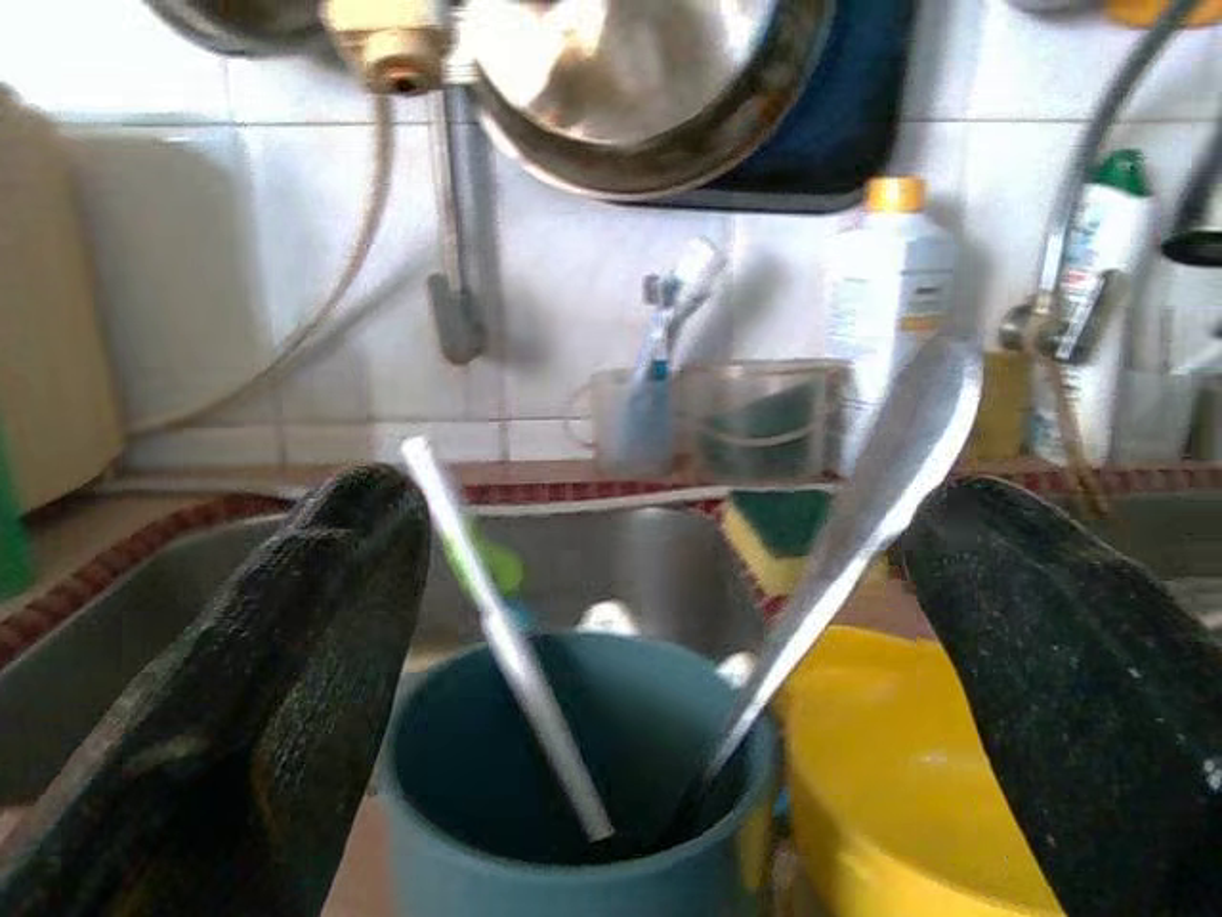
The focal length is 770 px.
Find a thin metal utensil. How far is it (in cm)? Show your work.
Location: (516, 658)
Endpoints: (410, 437), (602, 839)
Apparent size = √((602 - 410)² + (839 - 437)²) = 445 px
Real size ≈ 11.2 cm
Depth = focal length · real size / apparent size = 770 · 11.2 / 445 = 19.4 cm
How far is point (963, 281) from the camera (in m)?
0.64
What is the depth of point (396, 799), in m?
0.15
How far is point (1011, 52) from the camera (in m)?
0.59
